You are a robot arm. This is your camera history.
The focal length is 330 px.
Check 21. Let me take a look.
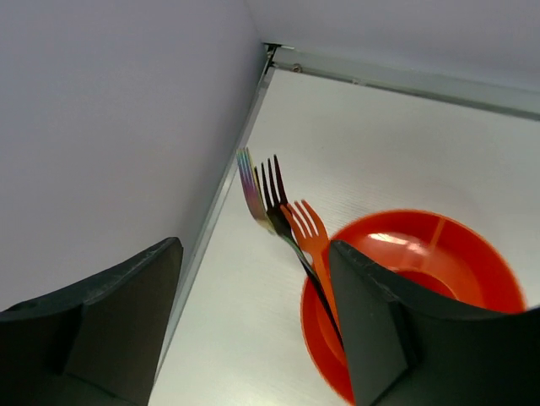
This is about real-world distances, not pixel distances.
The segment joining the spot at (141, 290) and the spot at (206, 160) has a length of 30.5cm.
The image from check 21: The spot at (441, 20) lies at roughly 28.6cm from the camera.
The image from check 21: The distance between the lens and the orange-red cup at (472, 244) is 23.7cm.
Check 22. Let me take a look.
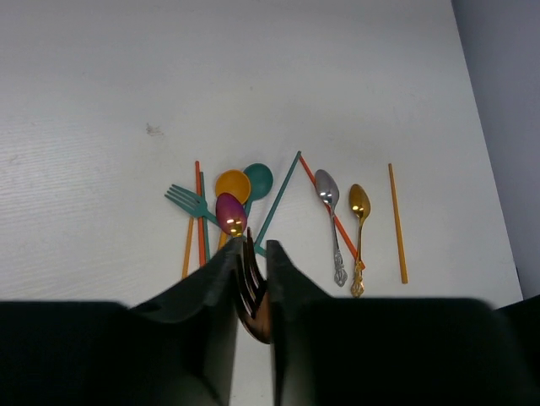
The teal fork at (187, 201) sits 37.0cm from the camera.
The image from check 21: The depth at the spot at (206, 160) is 39.8cm.
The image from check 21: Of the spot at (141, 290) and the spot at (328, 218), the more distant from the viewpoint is the spot at (328, 218).
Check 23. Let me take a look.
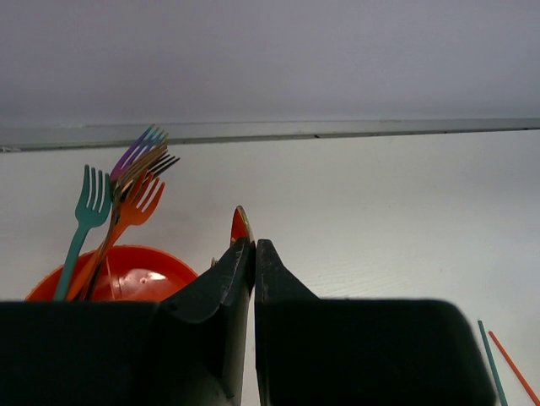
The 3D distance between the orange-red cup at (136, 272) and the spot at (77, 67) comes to 19.4cm.
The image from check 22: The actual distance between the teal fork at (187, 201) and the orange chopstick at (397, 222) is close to 32.5cm.
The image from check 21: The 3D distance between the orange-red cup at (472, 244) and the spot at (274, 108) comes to 25.4cm.
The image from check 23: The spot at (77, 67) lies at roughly 29.7cm from the camera.
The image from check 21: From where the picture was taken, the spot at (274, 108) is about 39.3cm away.
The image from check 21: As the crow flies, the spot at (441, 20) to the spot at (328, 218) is 20.8cm.
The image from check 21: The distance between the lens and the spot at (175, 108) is 31.6cm.
